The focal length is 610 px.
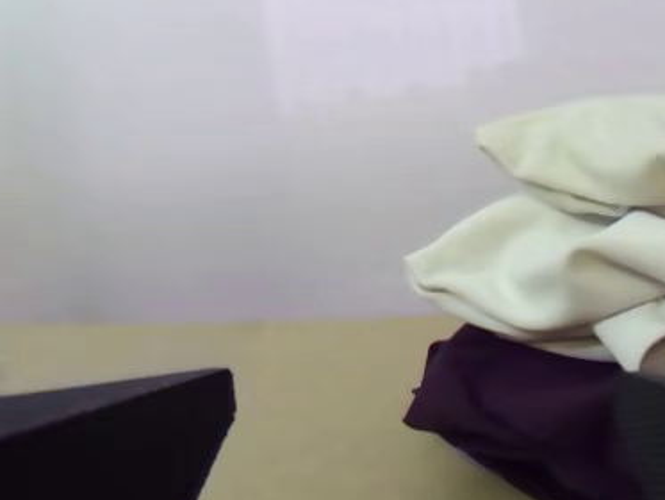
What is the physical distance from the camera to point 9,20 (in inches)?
33.35

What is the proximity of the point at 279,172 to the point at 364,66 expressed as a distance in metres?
0.164

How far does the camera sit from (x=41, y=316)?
0.971 m

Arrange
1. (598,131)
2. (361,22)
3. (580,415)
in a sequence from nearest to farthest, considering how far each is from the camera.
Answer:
(580,415) < (598,131) < (361,22)

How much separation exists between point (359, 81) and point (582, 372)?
0.511 metres

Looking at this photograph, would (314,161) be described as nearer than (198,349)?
No

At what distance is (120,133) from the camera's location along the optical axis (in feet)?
2.655

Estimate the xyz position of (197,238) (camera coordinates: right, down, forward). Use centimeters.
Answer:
(-18.1, -1.5, 80.4)

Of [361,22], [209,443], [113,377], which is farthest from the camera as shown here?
[361,22]

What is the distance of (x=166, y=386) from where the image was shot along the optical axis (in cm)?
8.6

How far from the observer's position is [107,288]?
0.890 meters

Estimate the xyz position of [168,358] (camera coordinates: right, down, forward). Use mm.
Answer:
(-166, 107, 594)

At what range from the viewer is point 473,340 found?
29.2cm

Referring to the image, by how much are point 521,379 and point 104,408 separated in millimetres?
207

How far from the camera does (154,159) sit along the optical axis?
0.798 metres

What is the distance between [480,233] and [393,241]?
394 millimetres

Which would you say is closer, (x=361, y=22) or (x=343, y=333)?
(x=343, y=333)

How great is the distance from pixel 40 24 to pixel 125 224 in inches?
13.53

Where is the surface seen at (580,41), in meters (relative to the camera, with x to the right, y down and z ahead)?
(0.253, -0.217, 0.573)

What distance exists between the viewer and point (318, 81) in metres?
0.688

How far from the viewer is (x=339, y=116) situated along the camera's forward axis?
2.265 feet

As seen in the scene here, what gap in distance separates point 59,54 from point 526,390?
2.745 feet

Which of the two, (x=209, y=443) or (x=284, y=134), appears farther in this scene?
(x=284, y=134)
